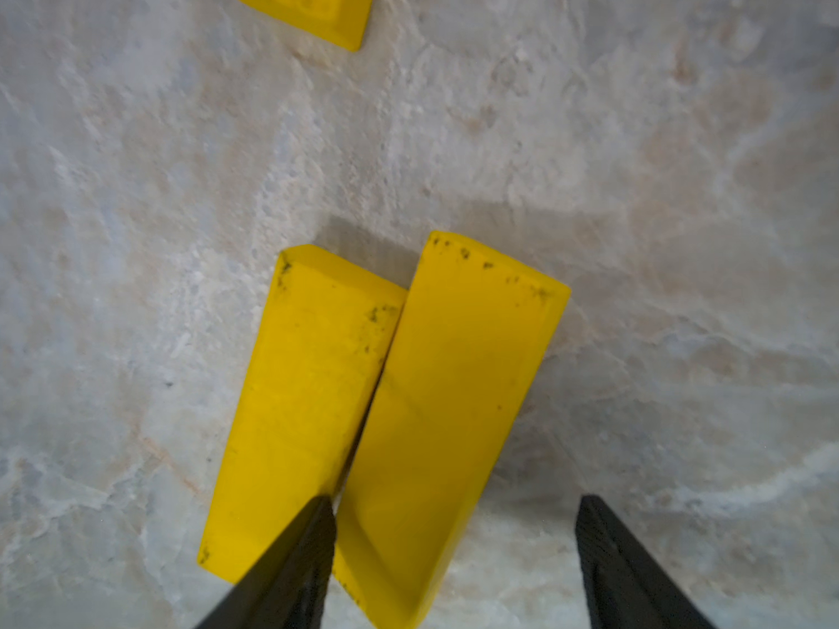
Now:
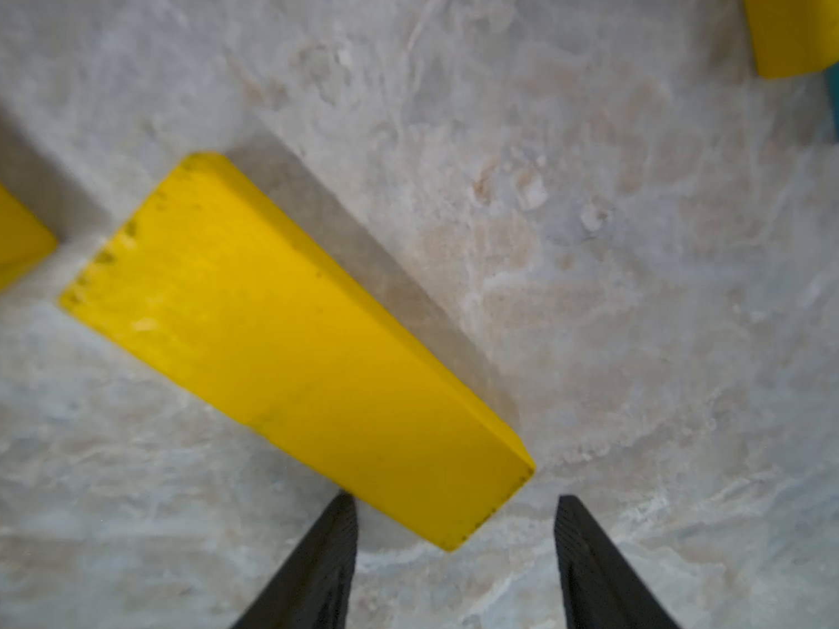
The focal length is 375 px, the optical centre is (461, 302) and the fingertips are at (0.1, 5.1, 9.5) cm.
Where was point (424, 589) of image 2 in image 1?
[808, 528]
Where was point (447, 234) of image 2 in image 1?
[666, 134]
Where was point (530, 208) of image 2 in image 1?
[746, 54]
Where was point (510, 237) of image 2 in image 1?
[737, 97]
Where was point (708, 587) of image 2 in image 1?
out of view
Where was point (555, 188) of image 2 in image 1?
[768, 16]
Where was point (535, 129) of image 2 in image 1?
out of view
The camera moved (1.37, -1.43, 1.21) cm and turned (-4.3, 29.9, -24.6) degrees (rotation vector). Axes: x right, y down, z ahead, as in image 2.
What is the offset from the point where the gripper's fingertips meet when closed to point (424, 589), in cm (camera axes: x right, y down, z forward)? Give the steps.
Same point in image 1: (808, 528)
Lens distortion: small, but non-square pixels can throw off triangulation
Estimated depth ~ 11.4 cm
Right of the camera ~ -1.1 cm
Down from the camera ~ 8.1 cm
From the fingertips = (right, down, depth) - fingertips = (-1.1, 8.1, 11.4) - (0.1, 5.1, 9.5) = (-1.2, 3.0, 1.9) cm
If I closed now, would that point be between the fingertips? no
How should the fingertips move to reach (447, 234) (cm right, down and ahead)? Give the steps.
Same point in image 1: (666, 134)
Lens distortion: small
With the camera's turn undone = (666, 134) rotated by (4.3, -29.9, 24.6) degrees = (508, 180)
Parallax in x = 508 - 447 = 61 px
Pixels from centre = 508 - 461 = 47 px
Depth = (focal length * move right - pixels from centre * move ahead) / parallax = (375 * 1.37 - 47 * 1.21) / 61 = (513.75 - 56.87) / 61 = 456.88 / 61 = 7.5 cm
Right of the camera = (x - centre x) * depth / focal length = (447 - 461) * 7.5 / 375 = -0.3 cm
Down from the camera = (y - centre y) * depth / focal length = (234 - 302) * 7.5 / 375 = -1.4 cm
From the fingertips = (right, down, depth) - fingertips = (-0.3, -1.4, 7.5) - (0.1, 5.1, 9.5) = (-0.4, -6.5, -2.0) cm
If I closed now, would that point be between the fingertips? no
